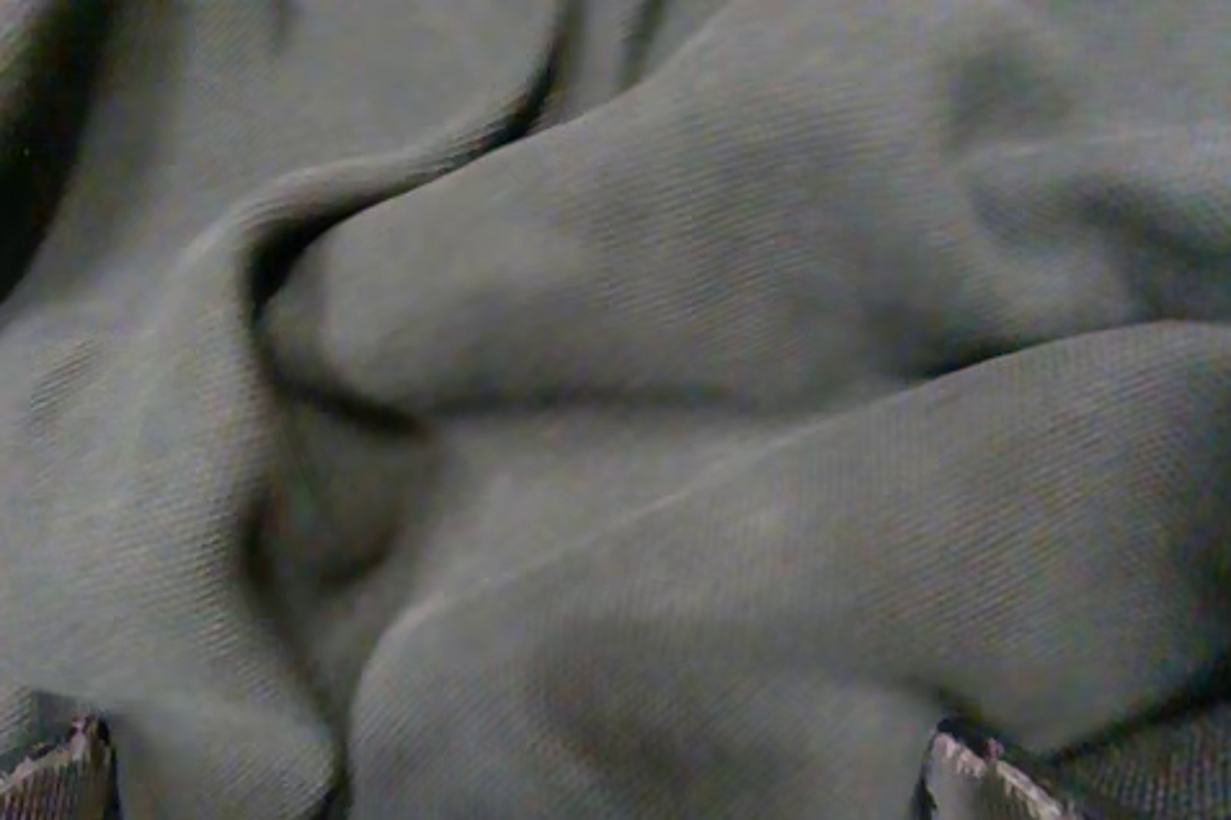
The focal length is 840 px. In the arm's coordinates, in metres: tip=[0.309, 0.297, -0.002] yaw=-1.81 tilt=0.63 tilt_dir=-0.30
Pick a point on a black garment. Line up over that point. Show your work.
Black garment: pixel (530, 408)
Spot straight below the gripper: (523, 763)
Error right in the picture: about 0.001 m
Error up in the picture: about 0.042 m
Picture right, in the arm's axes = (cos(yaw), sin(yaw)) = (cos(-1.81), sin(-1.81)) = (-0.237, -0.972)
Picture up, in the arm's axes = (-sin(yaw), cos(yaw)) = (0.972, -0.237)
Move = error right * picture right + error up * picture up = 0.001 * (-0.237, -0.972) + 0.042 * (0.972, -0.237) = (0.041, -0.011) m
Target = tip + move = (0.309, 0.297) + (0.041, -0.011) = (0.350, 0.286) m
Length of the move = sqrt(0.041^2 + (-0.011)^2) = 0.042 m
Lined up before the move (within 0.02 m)? 0.042 >= 0.02, so no
